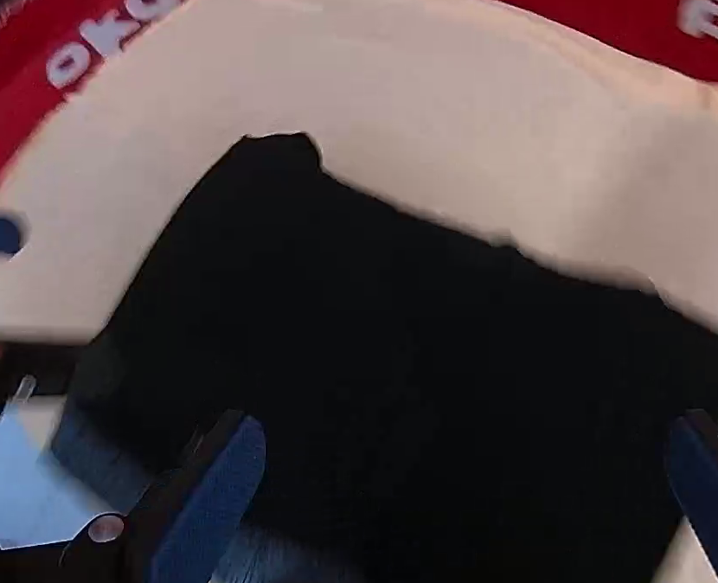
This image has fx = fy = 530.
Distance from camera to point (657, 279): does it exceed 6in? Answer: yes
Check whether the distance from the camera to point (682, 555) exceeds 6in. Answer: yes
Checking: how far is point (554, 78) from my camera right now? Answer: about 13.3in
Distance of point (654, 67) from the lens? Answer: about 13.1in
Say whether point (520, 13) sits closer to the lens than point (591, 220) does. Answer: no
the camera and point (562, 117) less than 20in apart? Answer: yes
Based on this photo, what's the distance between point (657, 279) and point (682, 555)? Answer: about 5.7in
How far is point (591, 220) to point (562, 117)? Answer: about 3.3in
